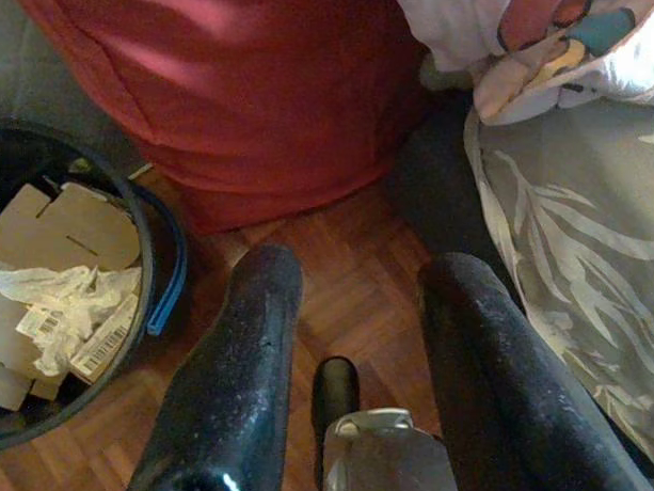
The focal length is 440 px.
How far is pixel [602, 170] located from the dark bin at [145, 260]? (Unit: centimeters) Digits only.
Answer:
38
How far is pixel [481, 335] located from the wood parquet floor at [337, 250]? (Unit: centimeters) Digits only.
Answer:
62
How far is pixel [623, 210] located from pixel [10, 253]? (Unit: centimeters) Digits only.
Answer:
61
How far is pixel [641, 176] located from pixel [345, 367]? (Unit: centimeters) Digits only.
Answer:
46
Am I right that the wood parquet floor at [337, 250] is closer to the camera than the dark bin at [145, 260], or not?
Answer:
Nope
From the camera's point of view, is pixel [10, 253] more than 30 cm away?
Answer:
Yep
